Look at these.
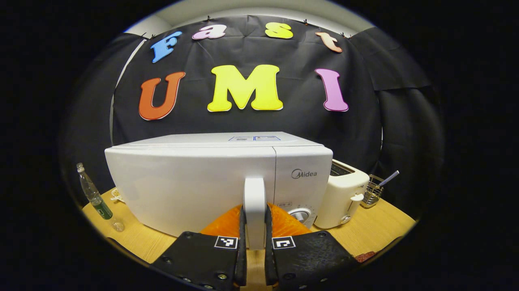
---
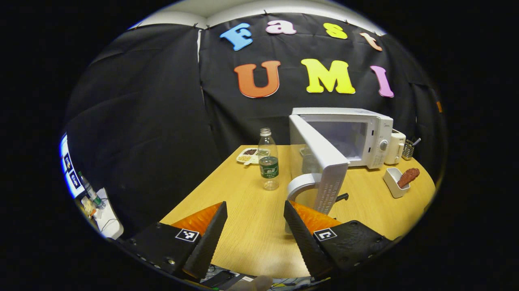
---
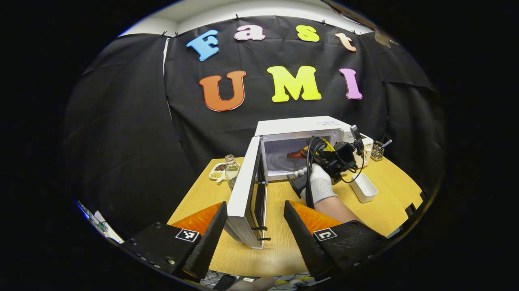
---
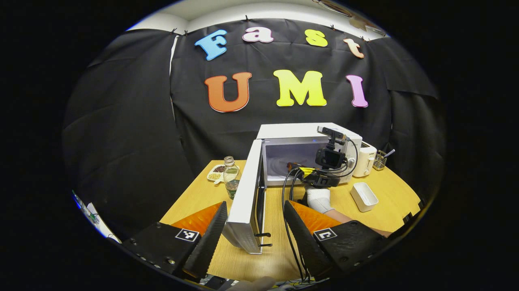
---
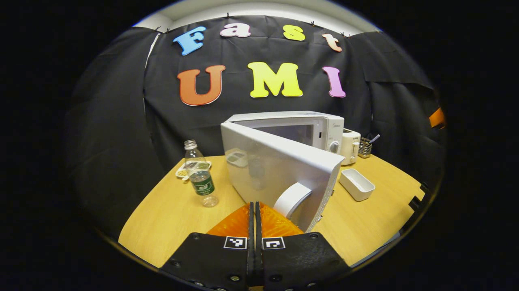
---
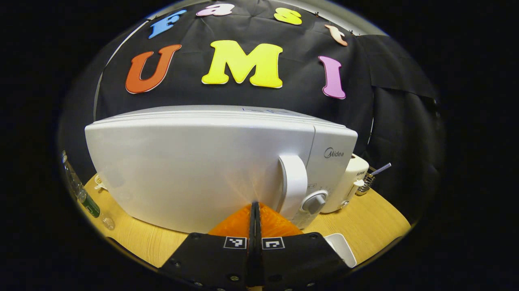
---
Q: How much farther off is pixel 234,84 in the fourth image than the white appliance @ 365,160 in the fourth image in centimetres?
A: 27.7 cm
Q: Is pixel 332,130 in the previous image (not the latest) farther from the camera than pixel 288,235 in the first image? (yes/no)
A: Yes
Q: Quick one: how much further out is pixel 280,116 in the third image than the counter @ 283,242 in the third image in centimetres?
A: 54.4 cm
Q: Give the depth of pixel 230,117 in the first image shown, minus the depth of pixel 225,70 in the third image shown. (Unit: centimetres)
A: -13.5 cm
